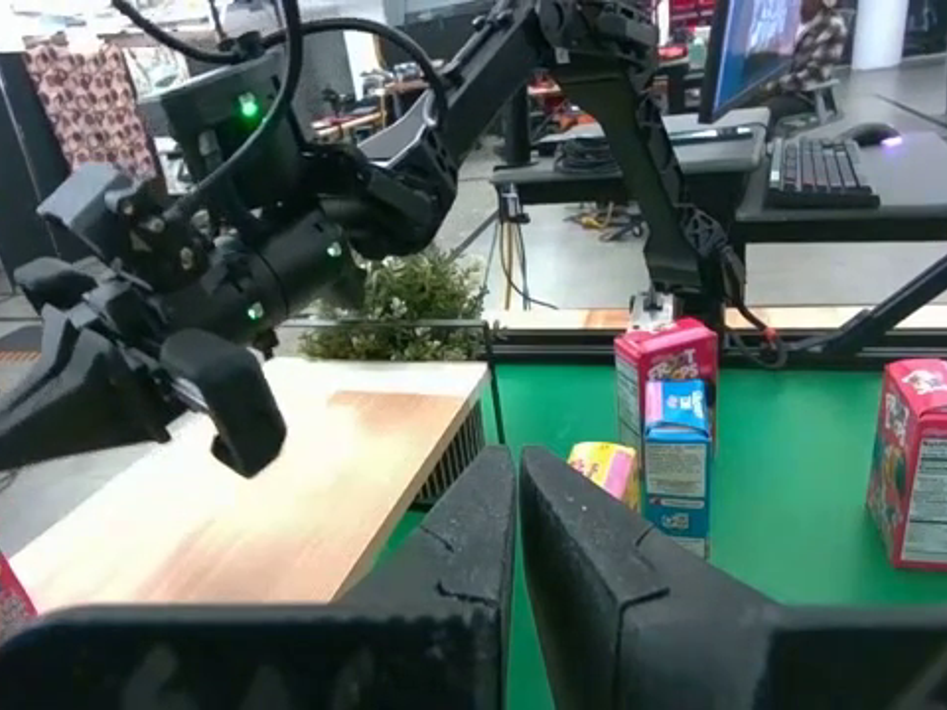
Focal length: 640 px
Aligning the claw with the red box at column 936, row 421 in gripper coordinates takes 11 inches to the right and 4 inches down.
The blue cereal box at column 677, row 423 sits 13 inches from the gripper's fingertips.
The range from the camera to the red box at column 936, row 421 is 15 inches.
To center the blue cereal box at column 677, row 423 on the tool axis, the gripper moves 5 inches to the right and 5 inches down.
